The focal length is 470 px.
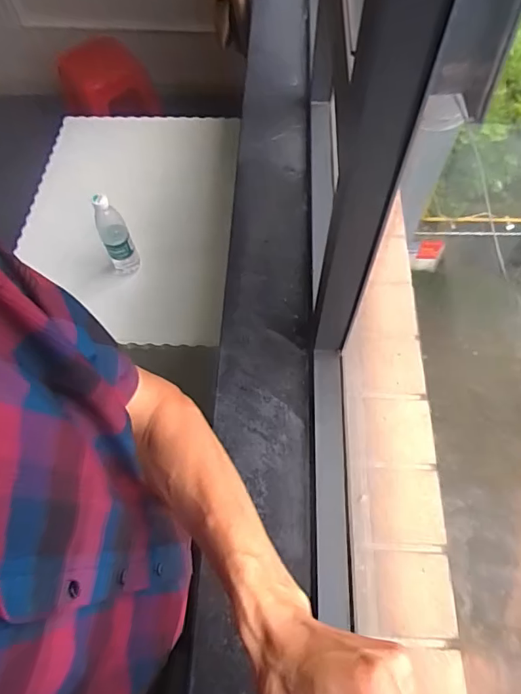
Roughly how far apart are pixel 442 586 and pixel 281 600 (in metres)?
0.37

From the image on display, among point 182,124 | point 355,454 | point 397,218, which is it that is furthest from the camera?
point 182,124

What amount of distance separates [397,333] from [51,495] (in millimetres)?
599

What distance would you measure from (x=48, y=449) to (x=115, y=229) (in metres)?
0.89

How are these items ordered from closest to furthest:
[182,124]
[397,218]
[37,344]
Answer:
[37,344], [397,218], [182,124]

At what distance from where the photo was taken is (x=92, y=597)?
34.4 cm

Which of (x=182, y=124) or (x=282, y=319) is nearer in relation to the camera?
(x=282, y=319)

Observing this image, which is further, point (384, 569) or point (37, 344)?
point (384, 569)

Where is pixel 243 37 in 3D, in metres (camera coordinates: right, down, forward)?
(-0.054, -1.003, 1.505)

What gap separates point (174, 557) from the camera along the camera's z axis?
1.589ft

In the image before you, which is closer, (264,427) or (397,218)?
(264,427)

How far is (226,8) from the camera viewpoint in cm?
143.5

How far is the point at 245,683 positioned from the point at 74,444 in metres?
0.38

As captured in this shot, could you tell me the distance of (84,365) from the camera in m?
0.33

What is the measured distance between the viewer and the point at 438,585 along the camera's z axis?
1.935ft

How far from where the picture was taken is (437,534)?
0.62 metres

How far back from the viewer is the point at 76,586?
0.32 metres

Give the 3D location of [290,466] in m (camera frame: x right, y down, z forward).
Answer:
(0.041, 0.163, 0.636)

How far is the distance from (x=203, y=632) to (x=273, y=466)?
0.21 metres

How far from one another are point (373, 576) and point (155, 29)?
2.66 metres

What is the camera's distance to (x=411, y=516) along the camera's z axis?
2.078ft

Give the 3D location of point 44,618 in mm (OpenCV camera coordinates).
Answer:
(-131, 164, 282)

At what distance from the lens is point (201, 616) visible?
0.55 m
